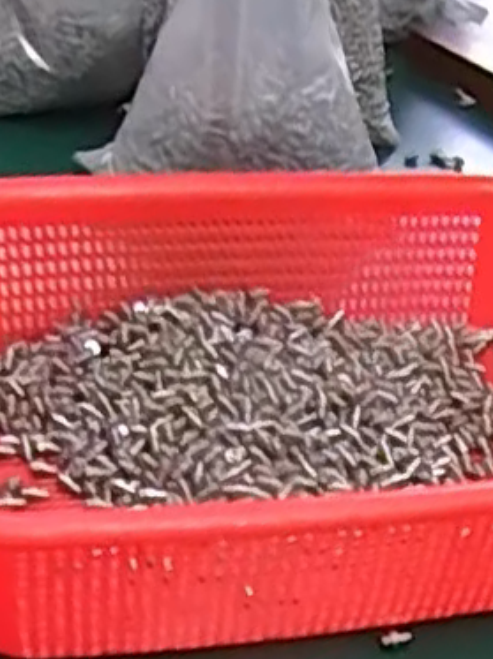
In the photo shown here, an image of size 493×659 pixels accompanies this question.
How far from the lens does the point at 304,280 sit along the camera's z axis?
47.6 cm

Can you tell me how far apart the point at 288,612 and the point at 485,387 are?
0.16 meters

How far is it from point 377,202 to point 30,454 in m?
0.18

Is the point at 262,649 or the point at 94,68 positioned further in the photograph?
the point at 94,68

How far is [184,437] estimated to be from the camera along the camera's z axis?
0.40 meters

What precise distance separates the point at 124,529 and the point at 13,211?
19.9 cm

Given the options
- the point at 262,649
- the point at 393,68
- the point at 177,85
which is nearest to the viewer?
the point at 262,649

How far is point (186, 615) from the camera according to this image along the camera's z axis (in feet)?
1.03

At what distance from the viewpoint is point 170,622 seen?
31.3 cm

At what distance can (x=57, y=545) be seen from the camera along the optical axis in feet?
0.90

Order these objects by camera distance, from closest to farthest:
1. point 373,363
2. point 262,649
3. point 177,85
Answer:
point 262,649 < point 373,363 < point 177,85

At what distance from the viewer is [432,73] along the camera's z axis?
785mm

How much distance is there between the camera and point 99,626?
308mm

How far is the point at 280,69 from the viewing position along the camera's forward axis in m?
0.56

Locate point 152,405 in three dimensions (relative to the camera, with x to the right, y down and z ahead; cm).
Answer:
(-3.5, 2.8, 40.6)

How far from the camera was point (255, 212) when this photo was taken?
1.501 feet

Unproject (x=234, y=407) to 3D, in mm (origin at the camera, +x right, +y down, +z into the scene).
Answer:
(-4, 29, 407)

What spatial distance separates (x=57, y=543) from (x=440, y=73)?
583mm

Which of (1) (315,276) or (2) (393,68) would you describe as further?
(2) (393,68)

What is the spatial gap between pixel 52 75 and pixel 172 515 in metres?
0.44

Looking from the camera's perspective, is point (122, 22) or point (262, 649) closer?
point (262, 649)

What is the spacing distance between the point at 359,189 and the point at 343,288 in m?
0.05

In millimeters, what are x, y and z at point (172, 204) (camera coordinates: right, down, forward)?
(-30, -51, 451)
